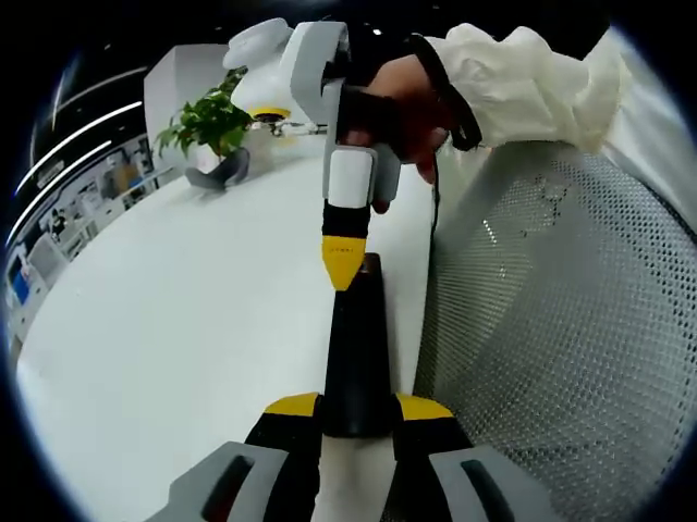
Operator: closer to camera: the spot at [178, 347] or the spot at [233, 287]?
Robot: spot at [178, 347]
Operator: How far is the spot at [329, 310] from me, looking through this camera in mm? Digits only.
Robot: 179
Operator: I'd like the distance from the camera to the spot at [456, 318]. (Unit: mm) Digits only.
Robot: 168
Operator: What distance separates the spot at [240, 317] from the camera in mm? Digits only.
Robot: 173
